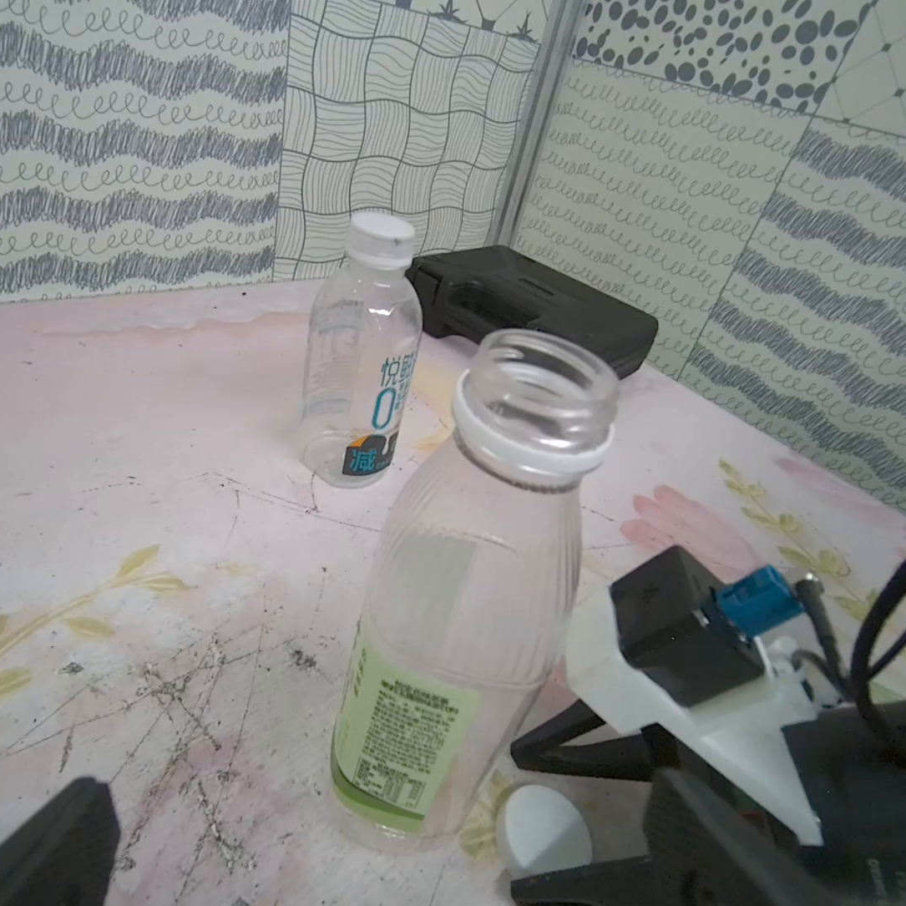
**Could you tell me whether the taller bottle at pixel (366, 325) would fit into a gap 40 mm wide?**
no

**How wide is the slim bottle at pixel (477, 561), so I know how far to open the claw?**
57 mm or so.

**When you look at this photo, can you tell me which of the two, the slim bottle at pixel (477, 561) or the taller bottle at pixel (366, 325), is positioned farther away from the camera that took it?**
My answer is the taller bottle.

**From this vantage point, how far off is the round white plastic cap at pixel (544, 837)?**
Its depth is about 251 mm.

